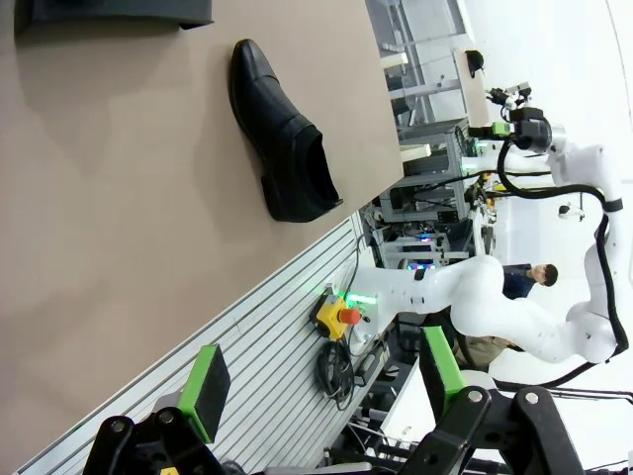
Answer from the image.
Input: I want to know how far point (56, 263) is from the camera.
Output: 27.2 cm
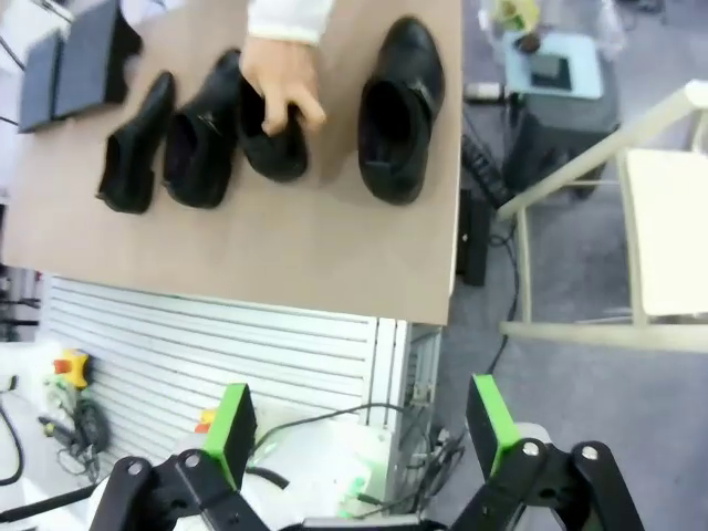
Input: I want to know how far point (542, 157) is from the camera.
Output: 103.7 cm
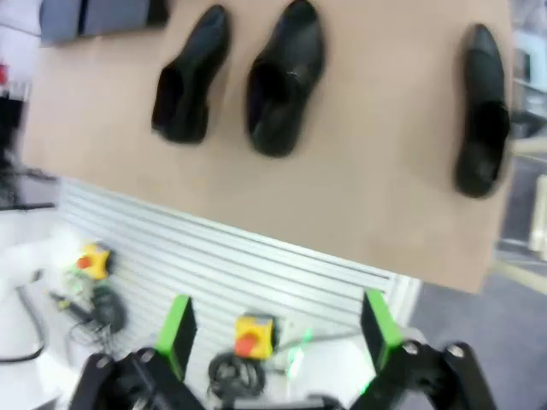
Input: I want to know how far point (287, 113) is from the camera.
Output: 39.1 cm
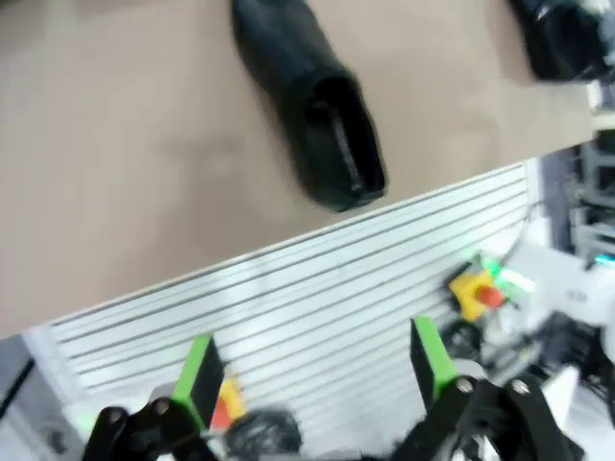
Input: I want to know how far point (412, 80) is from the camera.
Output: 38.7 cm
